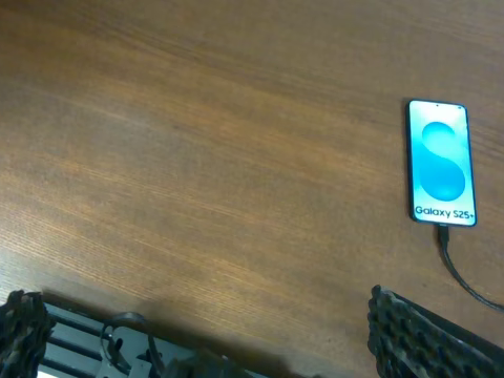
Input: Which way should I jog the tool to line it up with the phone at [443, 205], left or right?
Output: Right
Input: How far should the end effector advance along its axis to be level with the phone in cm?
Output: 28.0 cm
